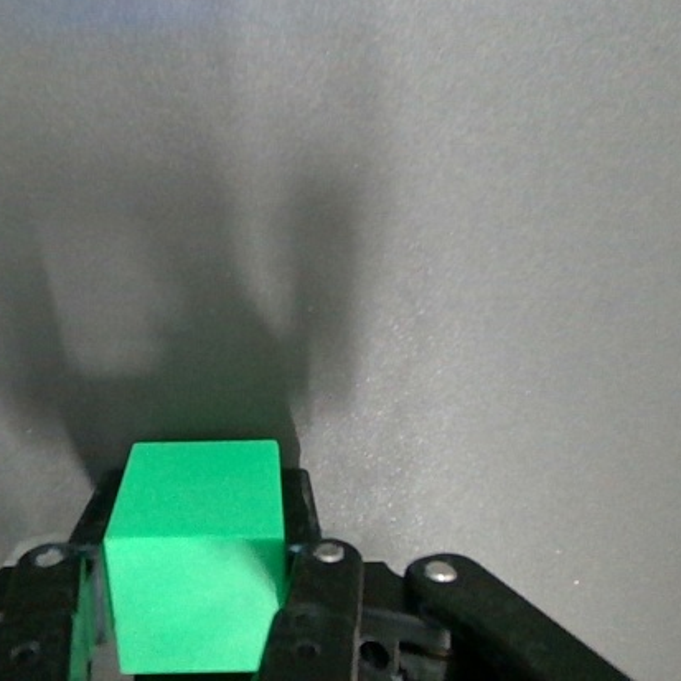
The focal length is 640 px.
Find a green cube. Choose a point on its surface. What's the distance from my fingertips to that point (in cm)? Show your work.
Where the fingertips would meet: pixel (207, 534), depth ≈ 16.4 cm
Green cube: pixel (197, 536), depth ≈ 12.1 cm
Forward = object depth − fingertip depth = 12.1 − 16.4 = -4.3 cm
Right of the fingertips ≈ 0.1 cm
Down from the fingertips ≈ -1.6 cm
Distance = √(forward² + right² + down²) = √((-4.3)² + 0.1² + (-1.6)²) = 4.6 cm
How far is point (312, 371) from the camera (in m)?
0.15
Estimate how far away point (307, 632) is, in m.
0.09
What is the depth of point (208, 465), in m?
0.14
